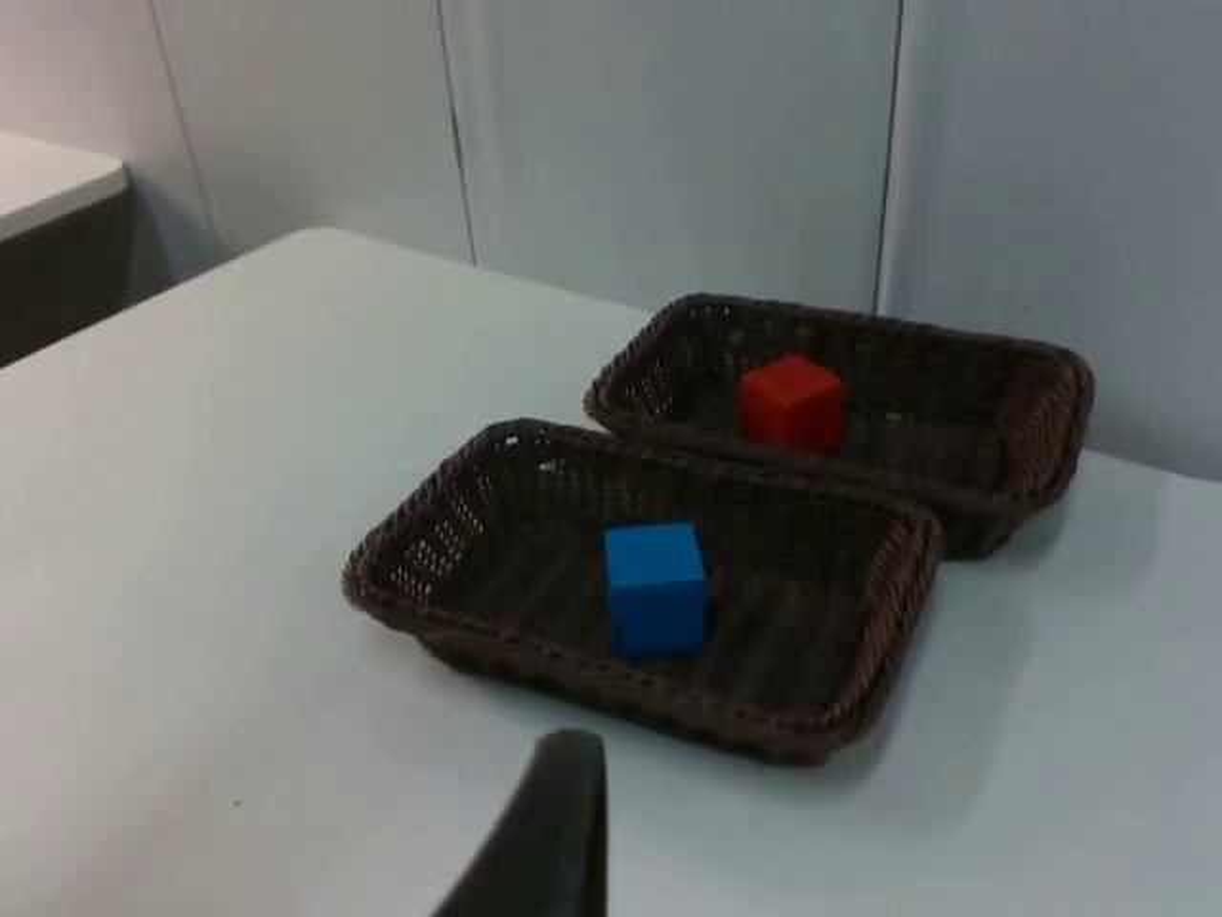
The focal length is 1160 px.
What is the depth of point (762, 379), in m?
0.746
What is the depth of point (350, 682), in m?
0.641
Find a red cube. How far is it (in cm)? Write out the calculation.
Location: (791, 400)
Opposite edges: (739, 405), (844, 405)
Size in pixels = 844 - 739 = 105 px
True size ~ 6.6 cm
Distance = focal length * true size / size in pixels = 1160 * 6.6 / 105 = 72.9 cm
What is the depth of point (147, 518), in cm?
78.2
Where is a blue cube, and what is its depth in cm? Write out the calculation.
Location: (655, 568)
Opposite edges: (651, 527), (663, 652)
Size in pixels = sqrt((663 - 651)**2 + (652 - 527)**2) = 126 px
True size ~ 6.8 cm
Distance = focal length * true size / size in pixels = 1160 * 6.8 / 126 = 62.6 cm
